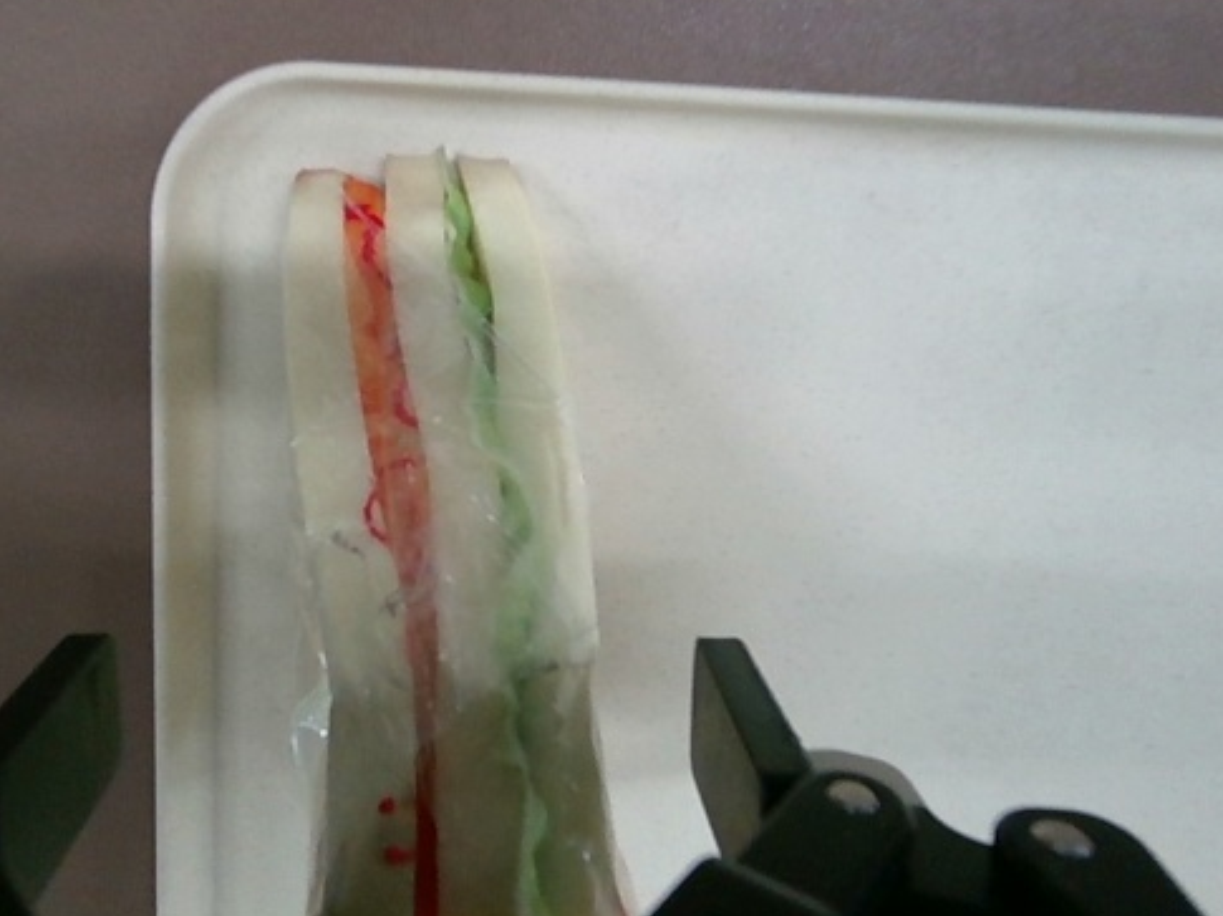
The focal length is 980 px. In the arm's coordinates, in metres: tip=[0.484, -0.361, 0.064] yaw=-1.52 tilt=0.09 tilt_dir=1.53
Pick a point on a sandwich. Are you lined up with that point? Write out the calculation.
Sandwich: at (432, 581)
Going straight down, the gripper lands at: (413, 652)
Gap right in the picture ≈ 0.004 m
Gap up in the picture ≈ 0.014 m
Picture right, in the arm's axes = (cos(yaw), sin(yaw)) = (cos(-1.52), sin(-1.52)) = (0.051, -0.999)
Picture up, in the arm's axes = (-sin(yaw), cos(yaw)) = (0.999, 0.051)
Move = gap right × picture right + gap up × picture up = 0.004 × (0.051, -0.999) + 0.014 × (0.999, 0.051) = (0.014, -0.003) m
Target = tip + move = (0.484, -0.361) + (0.014, -0.003) = (0.498, -0.364) m
Length of the move = √(0.014² + (-0.003)²) = 0.014 m
Lined up (within 0.02 m)? 0.014 < 0.02, so yes
